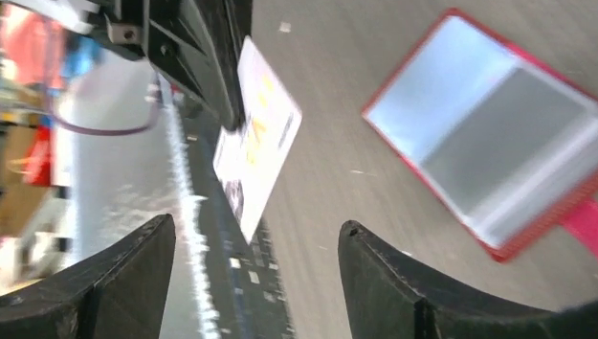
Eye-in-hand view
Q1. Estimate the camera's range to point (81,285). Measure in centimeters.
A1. 8.2 centimeters

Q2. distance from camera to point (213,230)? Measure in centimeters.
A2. 46.4 centimeters

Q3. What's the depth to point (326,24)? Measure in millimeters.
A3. 405 millimeters

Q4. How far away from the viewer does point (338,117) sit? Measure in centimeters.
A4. 37.6 centimeters

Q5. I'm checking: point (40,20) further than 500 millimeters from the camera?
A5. yep

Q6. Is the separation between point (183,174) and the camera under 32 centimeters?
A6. nope

